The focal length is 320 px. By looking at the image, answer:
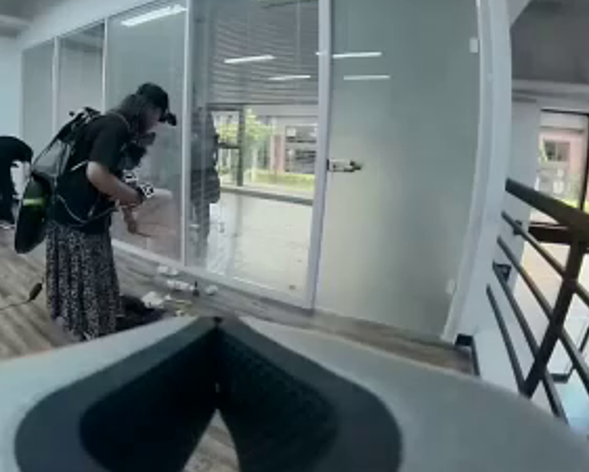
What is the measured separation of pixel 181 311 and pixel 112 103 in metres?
1.954

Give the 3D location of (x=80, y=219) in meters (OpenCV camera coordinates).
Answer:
(-0.984, -0.038, 1.266)

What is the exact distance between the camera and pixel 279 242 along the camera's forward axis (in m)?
2.203

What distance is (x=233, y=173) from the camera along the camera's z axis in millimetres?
2172

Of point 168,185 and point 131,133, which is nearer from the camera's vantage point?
point 131,133

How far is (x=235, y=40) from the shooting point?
6.115 feet

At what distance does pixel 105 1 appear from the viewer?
208.3 cm

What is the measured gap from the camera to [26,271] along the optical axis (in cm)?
205.2

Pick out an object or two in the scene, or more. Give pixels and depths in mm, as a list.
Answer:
- door (397, 145): 1779 mm

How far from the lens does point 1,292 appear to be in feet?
5.595

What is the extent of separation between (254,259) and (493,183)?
5.165ft

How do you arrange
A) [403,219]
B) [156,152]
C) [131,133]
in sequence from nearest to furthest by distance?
1. [131,133]
2. [403,219]
3. [156,152]

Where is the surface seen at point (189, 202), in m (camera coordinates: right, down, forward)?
(-0.812, -0.245, 2.371)

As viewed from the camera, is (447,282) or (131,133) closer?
(131,133)

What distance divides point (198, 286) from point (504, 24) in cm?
256.0

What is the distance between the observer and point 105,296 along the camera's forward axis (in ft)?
4.799

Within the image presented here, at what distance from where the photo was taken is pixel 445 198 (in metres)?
1.768

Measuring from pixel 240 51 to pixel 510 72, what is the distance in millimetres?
1652
